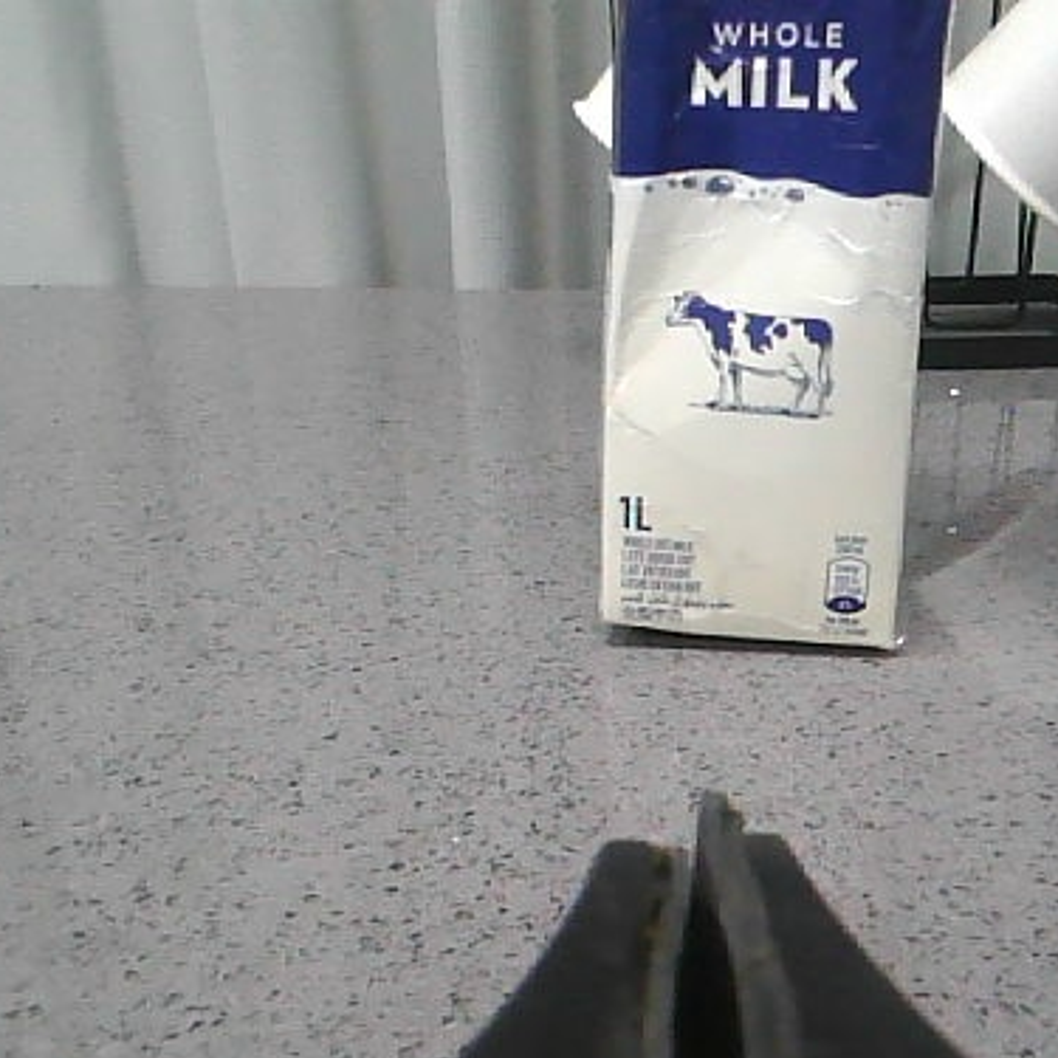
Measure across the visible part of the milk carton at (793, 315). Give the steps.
True size ≈ 7.1 cm
Endpoints: (608, 302), (917, 324)
Size in pixels = √((917 - 608)² + (324 - 302)²) = 310 px
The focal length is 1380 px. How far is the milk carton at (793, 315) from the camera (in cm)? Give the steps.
Distance = focal length · true size / size in pixels = 1380 · 7.1 / 310 = 31.6 cm
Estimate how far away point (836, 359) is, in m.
0.315
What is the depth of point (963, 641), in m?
0.356
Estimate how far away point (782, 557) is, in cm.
33.8
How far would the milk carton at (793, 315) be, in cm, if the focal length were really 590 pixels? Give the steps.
Distance = focal length · true size / size in pixels = 590 · 7.1 / 310 = 13.5 cm
